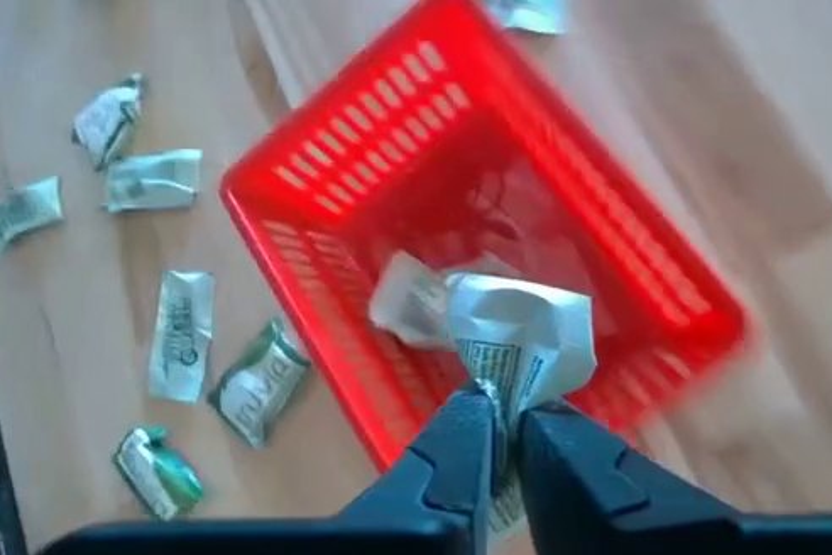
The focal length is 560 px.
The camera sees the red basket at (437, 161) at a depth of 9.4in.
